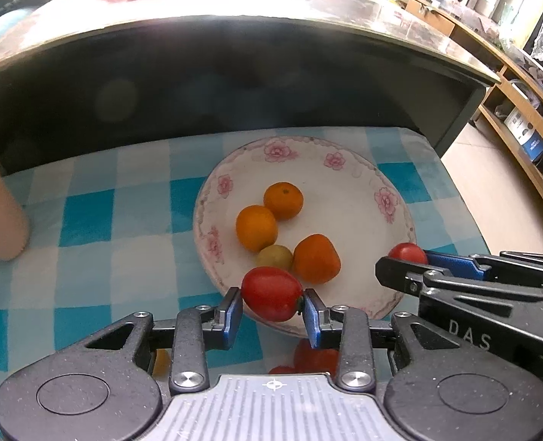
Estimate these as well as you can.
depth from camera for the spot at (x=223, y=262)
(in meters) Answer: Depth: 0.203 m.
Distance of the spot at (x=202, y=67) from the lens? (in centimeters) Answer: 21.6 cm, roughly.
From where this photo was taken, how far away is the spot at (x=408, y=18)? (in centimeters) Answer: The depth is 32.2 cm.
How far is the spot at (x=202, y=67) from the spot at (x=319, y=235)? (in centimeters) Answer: It's about 17.1 cm.
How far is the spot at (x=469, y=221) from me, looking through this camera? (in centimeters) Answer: The camera is 29.0 cm from the spot at (x=469, y=221).
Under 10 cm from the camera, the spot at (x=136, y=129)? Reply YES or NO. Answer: NO
